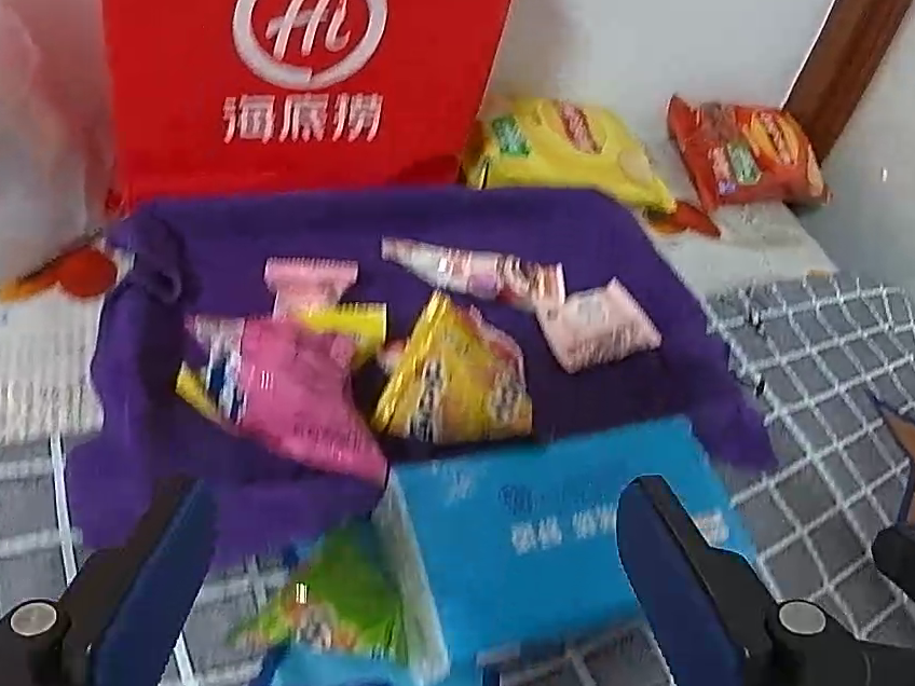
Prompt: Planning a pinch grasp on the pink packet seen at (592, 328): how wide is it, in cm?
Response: The pink packet seen at (592, 328) is approximately 4.7 centimeters in width.

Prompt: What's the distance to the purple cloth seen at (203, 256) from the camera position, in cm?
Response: The purple cloth seen at (203, 256) appears at a camera distance of 40.2 centimeters.

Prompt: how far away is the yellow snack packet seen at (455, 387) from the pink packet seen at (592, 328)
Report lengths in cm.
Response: The distance of the pink packet seen at (592, 328) from the yellow snack packet seen at (455, 387) is about 13.1 centimeters.

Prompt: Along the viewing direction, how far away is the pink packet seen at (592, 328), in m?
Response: Measured from the camera, the pink packet seen at (592, 328) is 0.394 meters away.

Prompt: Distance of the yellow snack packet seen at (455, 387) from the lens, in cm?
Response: Seen from the camera, the yellow snack packet seen at (455, 387) lies at a depth of 30.1 centimeters.

